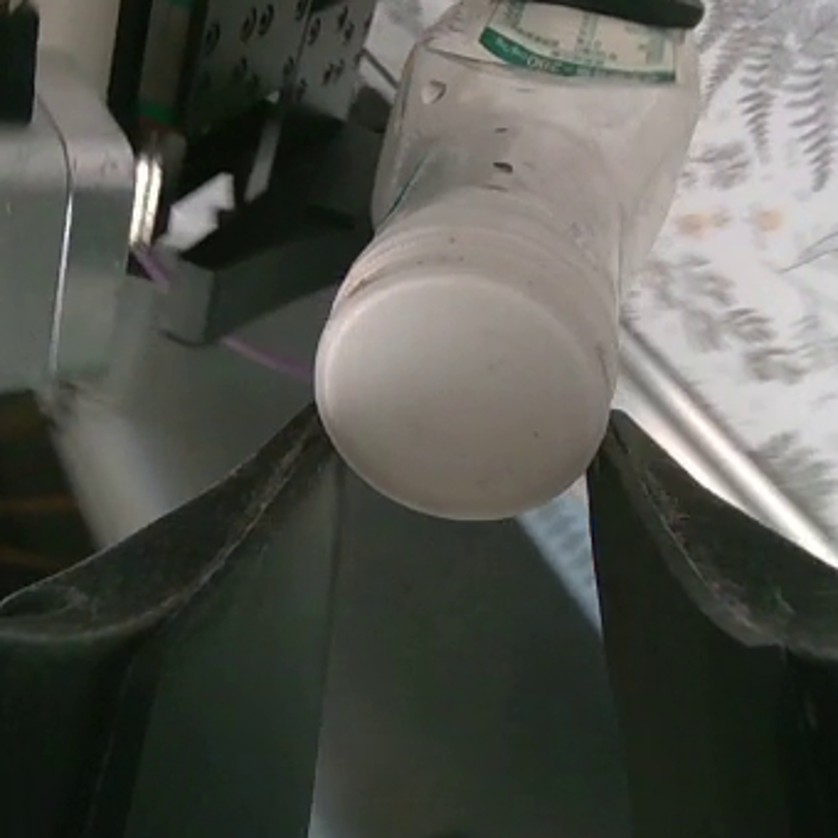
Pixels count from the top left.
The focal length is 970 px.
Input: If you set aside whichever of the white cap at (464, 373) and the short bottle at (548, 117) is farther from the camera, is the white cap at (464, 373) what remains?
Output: yes
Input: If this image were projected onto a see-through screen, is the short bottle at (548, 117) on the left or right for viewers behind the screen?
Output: left
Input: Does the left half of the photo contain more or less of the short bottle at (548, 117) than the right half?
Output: less
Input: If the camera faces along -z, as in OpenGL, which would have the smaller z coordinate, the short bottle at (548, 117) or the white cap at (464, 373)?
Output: the short bottle
